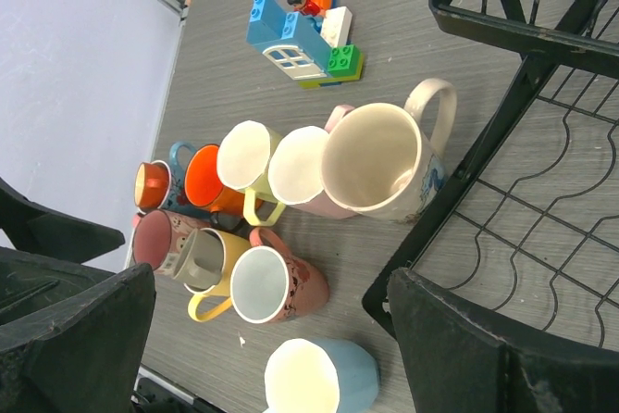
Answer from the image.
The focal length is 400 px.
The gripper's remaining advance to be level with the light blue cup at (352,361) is 6.0 centimetres.
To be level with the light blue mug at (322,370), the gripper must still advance 5.4 centimetres.
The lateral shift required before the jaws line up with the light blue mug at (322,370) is 4.4 centimetres to the right.
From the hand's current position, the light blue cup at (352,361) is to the right.
